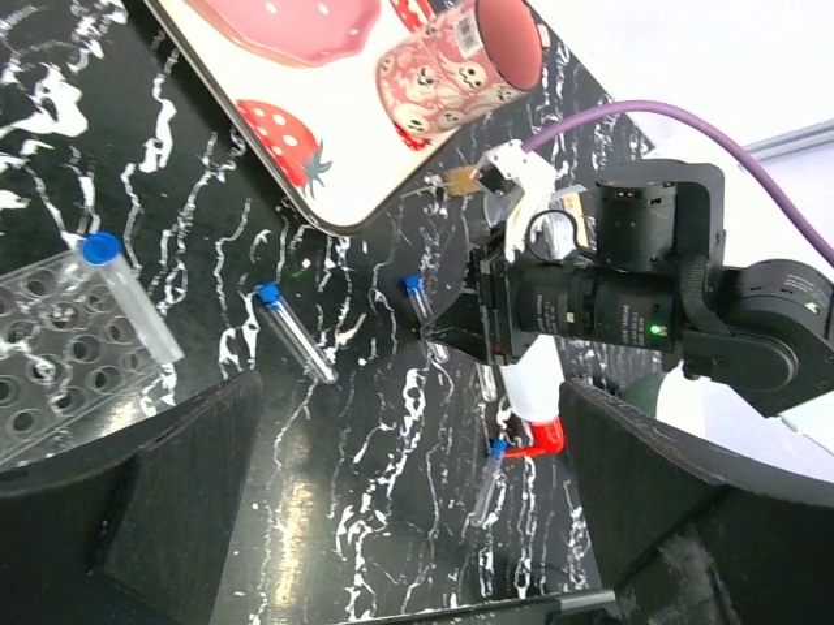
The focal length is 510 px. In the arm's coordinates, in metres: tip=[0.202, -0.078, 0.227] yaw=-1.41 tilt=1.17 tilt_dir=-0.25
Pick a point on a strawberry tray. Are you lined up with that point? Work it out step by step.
Strawberry tray: pixel (288, 65)
Spot straight below the gripper: (168, 383)
Offset right in the image ≈ 0.066 m
Offset up in the image ≈ 0.240 m
Image right, in the arm's axes = (cos(yaw), sin(yaw)) = (cos(-1.41), sin(-1.41)) = (0.160, -0.987)
Image up, in the arm's axes = (-sin(yaw), cos(yaw)) = (0.987, 0.160)
Move = offset right × image right + offset up × image up = 0.066 × (0.160, -0.987) + 0.240 × (0.987, 0.160) = (0.247, -0.027) m
Goal = tip + move = (0.202, -0.078) + (0.247, -0.027) = (0.449, -0.105) m
Distance to move = √(0.247² + (-0.027)²) = 0.248 m
Lined up (within 0.02 m)? 0.248 ≥ 0.02, so no
